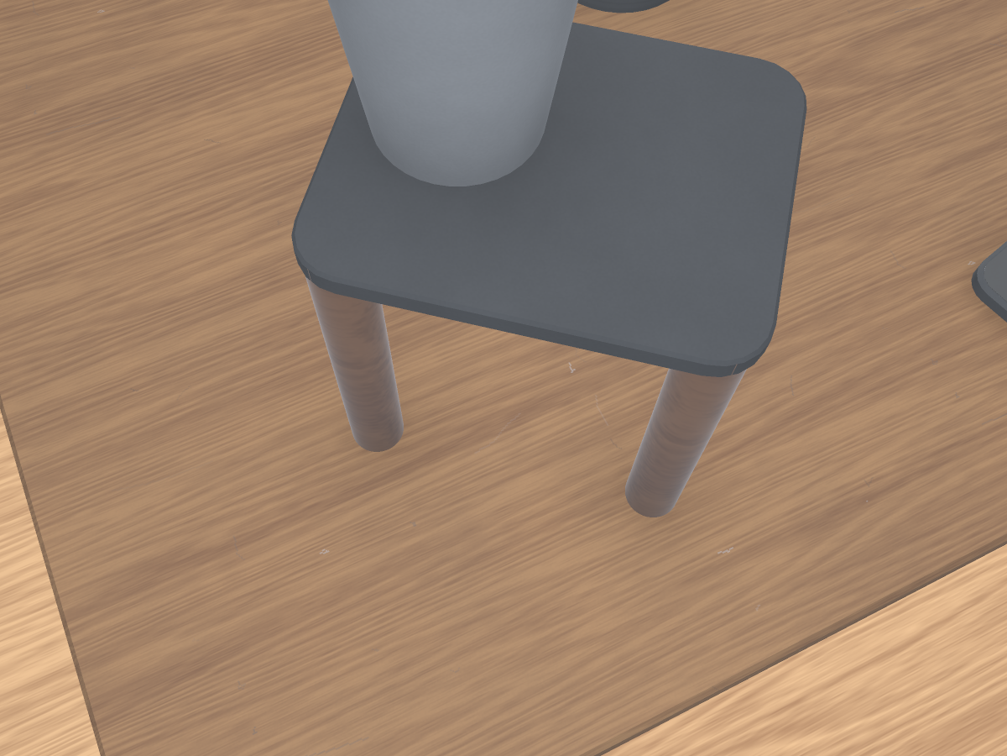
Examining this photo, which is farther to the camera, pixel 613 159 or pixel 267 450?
pixel 267 450

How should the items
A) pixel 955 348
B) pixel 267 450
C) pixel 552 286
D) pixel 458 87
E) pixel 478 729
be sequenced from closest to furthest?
pixel 458 87
pixel 552 286
pixel 478 729
pixel 267 450
pixel 955 348

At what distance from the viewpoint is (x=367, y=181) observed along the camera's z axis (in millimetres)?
265

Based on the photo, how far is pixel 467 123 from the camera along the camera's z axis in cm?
23.8

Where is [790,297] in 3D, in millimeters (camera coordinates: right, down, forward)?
(111, -31, 390)

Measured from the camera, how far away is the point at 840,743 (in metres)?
1.010

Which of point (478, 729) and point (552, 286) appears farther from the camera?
point (478, 729)

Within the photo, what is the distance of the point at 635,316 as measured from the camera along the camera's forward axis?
248mm

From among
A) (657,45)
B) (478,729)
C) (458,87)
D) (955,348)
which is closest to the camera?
(458,87)

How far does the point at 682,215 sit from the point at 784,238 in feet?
0.087

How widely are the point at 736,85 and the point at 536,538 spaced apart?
6.33 inches

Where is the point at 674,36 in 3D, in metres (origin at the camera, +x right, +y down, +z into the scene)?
(0.076, -0.152, 0.448)

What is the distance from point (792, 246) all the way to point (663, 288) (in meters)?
0.169

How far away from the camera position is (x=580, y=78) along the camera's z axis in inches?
11.09

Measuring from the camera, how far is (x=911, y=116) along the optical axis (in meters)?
0.431

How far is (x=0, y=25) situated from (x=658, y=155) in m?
0.330

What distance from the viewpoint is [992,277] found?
0.386 m

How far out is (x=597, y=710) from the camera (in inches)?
12.65

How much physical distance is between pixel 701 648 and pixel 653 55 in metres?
0.187

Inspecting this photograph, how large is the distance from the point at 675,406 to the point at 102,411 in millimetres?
212

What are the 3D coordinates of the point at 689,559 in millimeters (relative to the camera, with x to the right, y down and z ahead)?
(64, 62, 343)

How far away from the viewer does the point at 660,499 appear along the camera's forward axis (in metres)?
0.333
